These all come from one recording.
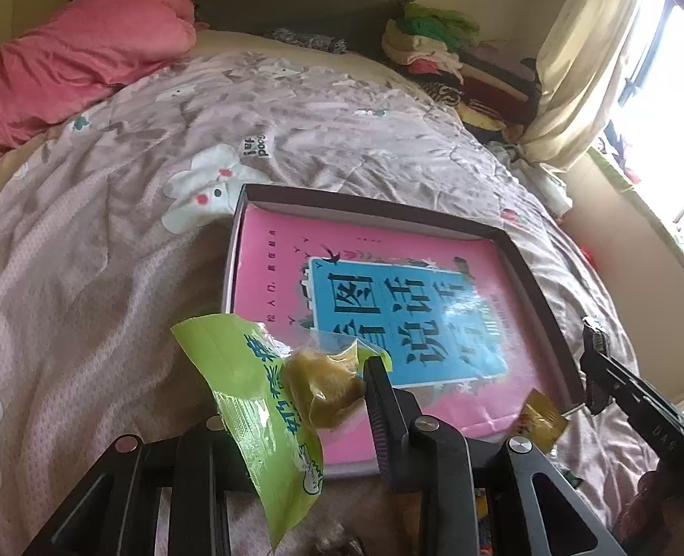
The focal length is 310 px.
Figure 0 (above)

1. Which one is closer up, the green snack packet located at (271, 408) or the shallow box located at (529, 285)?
the green snack packet
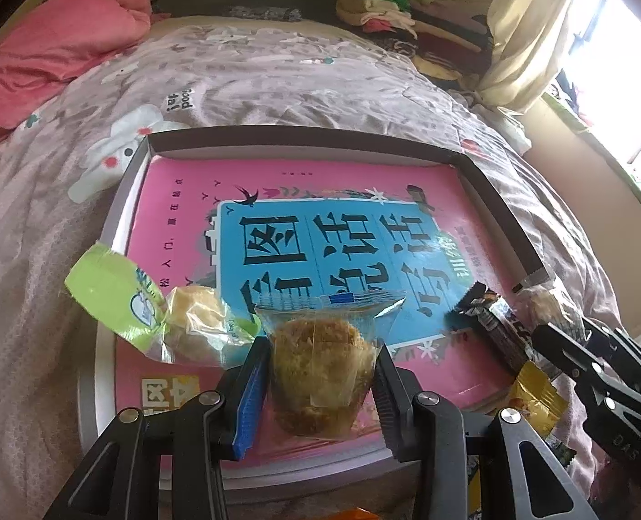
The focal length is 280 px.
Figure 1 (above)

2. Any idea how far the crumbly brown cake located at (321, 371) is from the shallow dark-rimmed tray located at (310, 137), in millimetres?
186 millimeters
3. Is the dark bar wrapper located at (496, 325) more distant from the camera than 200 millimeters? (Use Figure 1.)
no
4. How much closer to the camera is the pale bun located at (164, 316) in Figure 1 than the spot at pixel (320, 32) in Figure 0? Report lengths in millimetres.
1288 millimeters
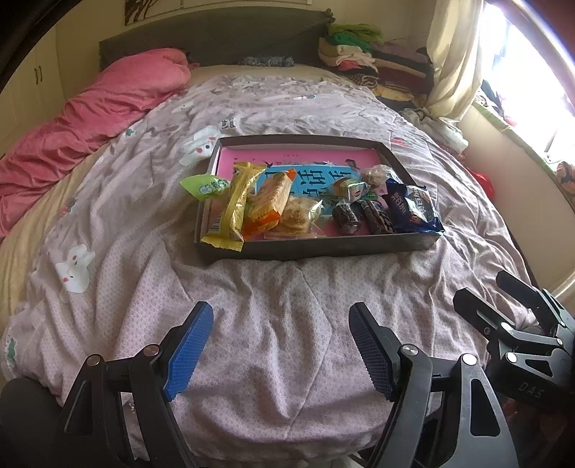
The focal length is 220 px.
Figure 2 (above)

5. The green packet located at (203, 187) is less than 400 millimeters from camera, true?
yes
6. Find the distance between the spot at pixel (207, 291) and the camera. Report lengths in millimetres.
195 millimeters
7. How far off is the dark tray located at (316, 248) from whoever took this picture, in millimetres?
223 millimeters
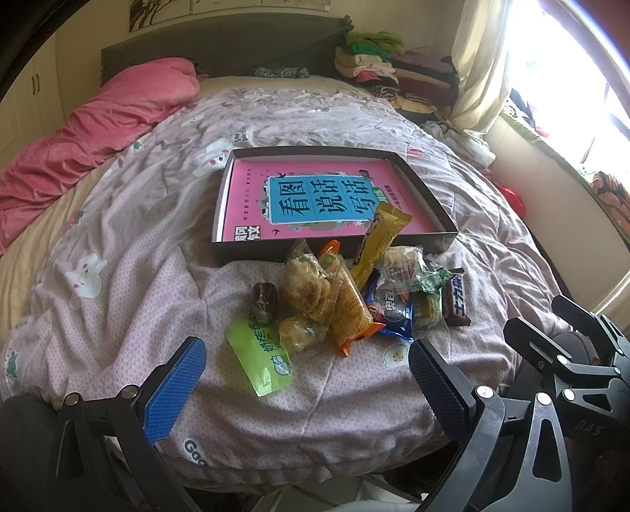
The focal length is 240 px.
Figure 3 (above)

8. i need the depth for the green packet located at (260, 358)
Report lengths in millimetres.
175 millimeters
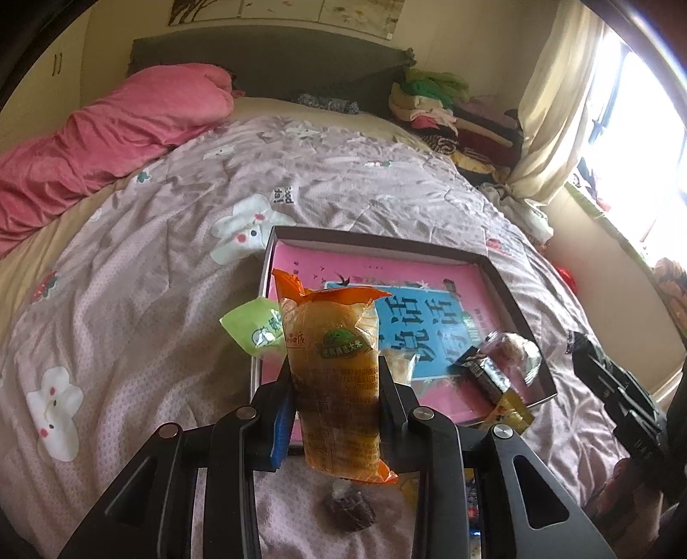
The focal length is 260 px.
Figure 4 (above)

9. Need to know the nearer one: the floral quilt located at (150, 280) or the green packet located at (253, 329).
the green packet
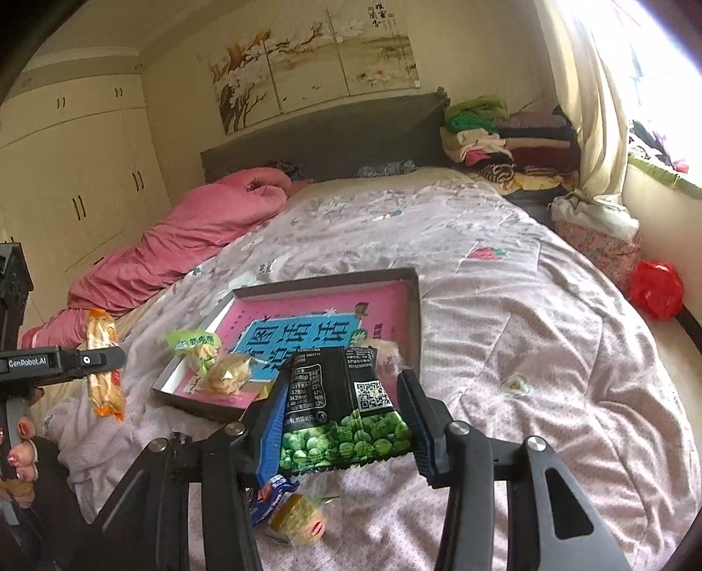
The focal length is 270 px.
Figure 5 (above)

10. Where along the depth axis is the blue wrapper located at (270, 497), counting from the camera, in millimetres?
158 millimeters
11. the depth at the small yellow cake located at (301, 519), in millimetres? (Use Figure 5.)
138 millimeters
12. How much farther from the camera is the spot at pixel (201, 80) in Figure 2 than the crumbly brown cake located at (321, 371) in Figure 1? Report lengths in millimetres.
645 millimeters
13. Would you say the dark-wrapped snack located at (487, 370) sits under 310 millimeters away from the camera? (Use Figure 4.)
yes
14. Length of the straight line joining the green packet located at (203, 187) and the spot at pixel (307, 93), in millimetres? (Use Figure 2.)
667 millimeters
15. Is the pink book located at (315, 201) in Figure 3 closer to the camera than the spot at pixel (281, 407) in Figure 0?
no
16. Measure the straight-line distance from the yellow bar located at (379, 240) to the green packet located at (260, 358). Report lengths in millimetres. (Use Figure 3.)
153 millimeters
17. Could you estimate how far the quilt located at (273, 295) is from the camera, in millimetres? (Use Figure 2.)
207 millimeters
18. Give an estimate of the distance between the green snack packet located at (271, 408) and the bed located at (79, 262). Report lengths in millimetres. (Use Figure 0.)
205 millimeters
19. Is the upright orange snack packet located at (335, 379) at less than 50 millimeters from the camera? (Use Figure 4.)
no
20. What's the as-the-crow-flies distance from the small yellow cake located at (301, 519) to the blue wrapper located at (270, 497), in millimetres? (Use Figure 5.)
33 millimeters
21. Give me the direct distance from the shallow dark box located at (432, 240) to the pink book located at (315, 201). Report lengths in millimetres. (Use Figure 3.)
165 millimeters
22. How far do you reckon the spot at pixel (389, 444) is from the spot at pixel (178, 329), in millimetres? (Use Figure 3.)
212 millimeters
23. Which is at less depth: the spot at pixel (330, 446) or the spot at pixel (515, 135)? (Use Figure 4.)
the spot at pixel (330, 446)
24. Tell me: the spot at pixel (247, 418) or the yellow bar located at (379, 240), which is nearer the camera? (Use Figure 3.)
the spot at pixel (247, 418)
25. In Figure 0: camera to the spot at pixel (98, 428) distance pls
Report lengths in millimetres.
111 millimeters
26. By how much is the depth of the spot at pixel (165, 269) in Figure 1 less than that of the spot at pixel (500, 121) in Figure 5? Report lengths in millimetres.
1047 millimeters
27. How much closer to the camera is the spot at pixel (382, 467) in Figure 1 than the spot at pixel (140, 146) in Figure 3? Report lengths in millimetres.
362 millimeters
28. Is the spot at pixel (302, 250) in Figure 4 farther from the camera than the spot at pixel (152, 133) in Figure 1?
yes
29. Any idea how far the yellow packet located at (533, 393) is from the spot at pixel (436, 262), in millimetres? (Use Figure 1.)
118 millimeters
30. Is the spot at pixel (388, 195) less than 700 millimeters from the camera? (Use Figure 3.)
yes
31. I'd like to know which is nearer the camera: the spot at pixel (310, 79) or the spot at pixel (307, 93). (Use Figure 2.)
the spot at pixel (307, 93)
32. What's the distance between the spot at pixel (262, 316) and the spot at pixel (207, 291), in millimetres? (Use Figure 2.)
56 millimeters
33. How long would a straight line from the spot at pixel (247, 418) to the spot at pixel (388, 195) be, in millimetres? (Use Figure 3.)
351 millimeters
